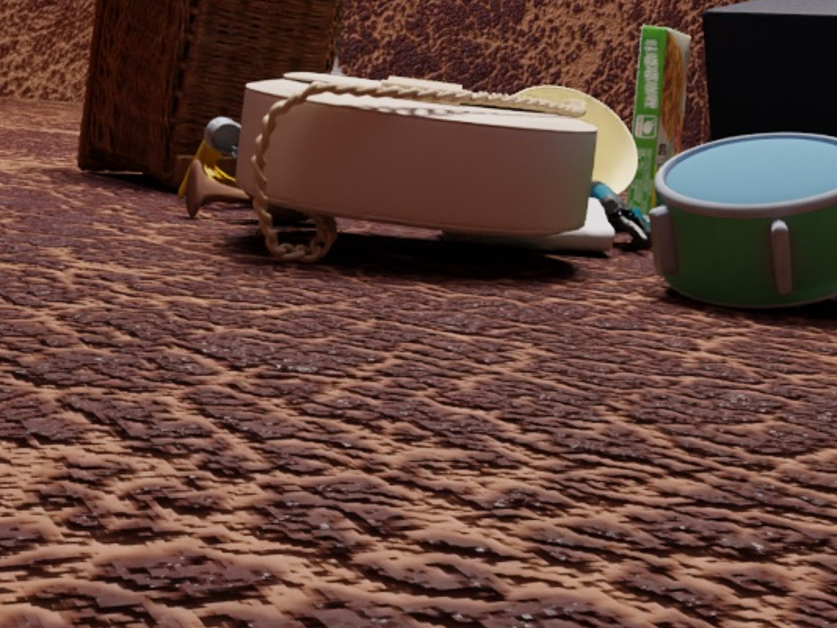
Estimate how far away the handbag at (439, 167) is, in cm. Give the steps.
Edge pixels: (239, 167), (592, 167)
Real size ≈ 21.3 cm
Size in the image = 592 - 239 = 353 px
Focal length ≈ 1440 px
Depth = focal length · real size / size in the image = 1440 · 21.3 / 353 = 86.9 cm
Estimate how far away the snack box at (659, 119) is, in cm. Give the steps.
Edge pixels: (664, 28), (647, 213)
Real size ≈ 16.2 cm
Size in the image = √((664 - 647)² + (213 - 28)²) = 186 px
Depth = focal length · real size / size in the image = 1440 · 16.2 / 186 = 125.4 cm
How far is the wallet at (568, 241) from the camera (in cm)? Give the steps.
Edge pixels: (441, 233), (614, 240)
Real size ≈ 11.7 cm
Size in the image = √((614 - 441)² + (240 - 233)²) = 173 px
Depth = focal length · real size / size in the image = 1440 · 11.7 / 173 = 97.4 cm
